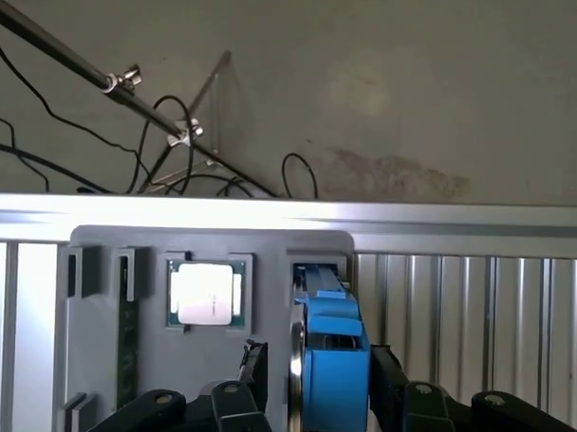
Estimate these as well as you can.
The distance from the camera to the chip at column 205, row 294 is 25.6cm.
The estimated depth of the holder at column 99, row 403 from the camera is 27.0cm.
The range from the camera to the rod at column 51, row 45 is 34.8cm.
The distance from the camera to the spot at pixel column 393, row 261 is 27.7cm.
